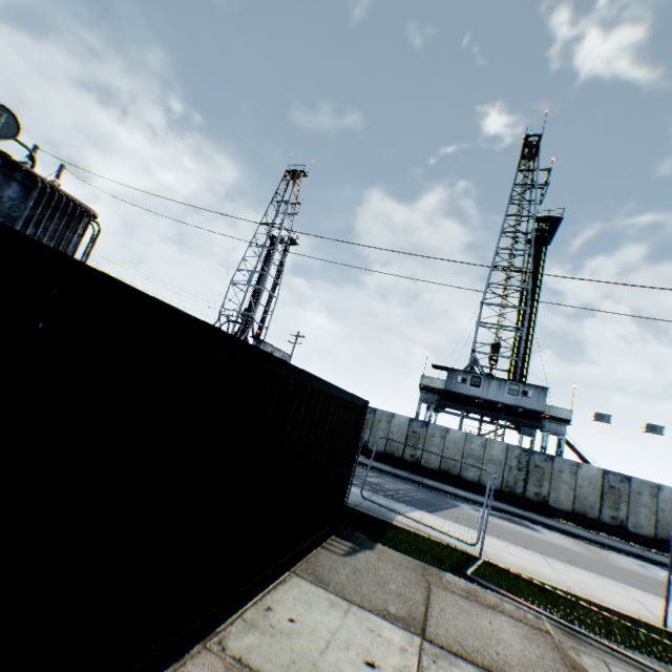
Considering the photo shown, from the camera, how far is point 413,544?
8.27 m

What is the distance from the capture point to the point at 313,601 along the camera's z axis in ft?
15.4

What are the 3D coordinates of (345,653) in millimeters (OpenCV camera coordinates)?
(115, 3646, 3857)

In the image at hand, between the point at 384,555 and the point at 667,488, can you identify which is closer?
the point at 384,555

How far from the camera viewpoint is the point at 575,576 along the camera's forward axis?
364 inches

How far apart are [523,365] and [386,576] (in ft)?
93.4

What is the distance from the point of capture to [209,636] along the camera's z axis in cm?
354

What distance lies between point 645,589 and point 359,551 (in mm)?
10754

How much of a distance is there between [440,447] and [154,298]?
2263 centimetres

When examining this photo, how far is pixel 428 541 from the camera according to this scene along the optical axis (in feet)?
28.3

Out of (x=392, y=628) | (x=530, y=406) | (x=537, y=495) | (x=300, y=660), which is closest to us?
(x=300, y=660)

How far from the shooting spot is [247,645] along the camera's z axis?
11.7 feet

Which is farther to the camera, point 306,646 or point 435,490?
point 435,490

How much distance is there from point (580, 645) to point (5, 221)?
605 inches

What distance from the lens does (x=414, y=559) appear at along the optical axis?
728 centimetres

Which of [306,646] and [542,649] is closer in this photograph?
[306,646]

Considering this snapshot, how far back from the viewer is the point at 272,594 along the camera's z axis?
4582 mm

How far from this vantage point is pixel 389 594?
17.9ft

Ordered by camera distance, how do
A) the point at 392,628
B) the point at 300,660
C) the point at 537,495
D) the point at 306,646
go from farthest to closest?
1. the point at 537,495
2. the point at 392,628
3. the point at 306,646
4. the point at 300,660

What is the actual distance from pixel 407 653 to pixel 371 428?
1982 centimetres

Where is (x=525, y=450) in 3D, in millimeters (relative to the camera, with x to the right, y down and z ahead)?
(11581, 7026, 20531)

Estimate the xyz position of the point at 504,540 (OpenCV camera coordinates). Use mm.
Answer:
(5995, 7265, 11953)

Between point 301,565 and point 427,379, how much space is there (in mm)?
22797
